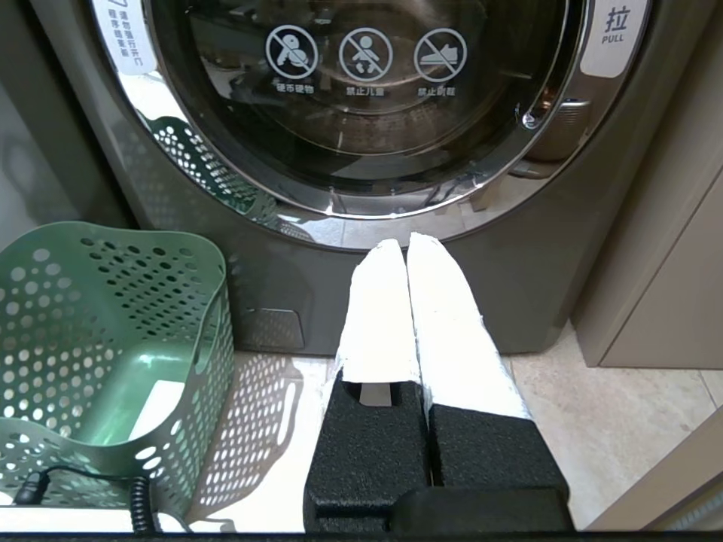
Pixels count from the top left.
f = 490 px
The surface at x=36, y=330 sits 70.7 centimeters from the camera.
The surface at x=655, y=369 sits 86.5 centimeters from the camera.
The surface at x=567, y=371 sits 86.1 centimeters from the camera.
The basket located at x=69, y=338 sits 76.1 centimeters from the camera.
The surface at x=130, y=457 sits 54.2 centimeters from the camera.
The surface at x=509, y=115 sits 52.8 centimeters from the camera.
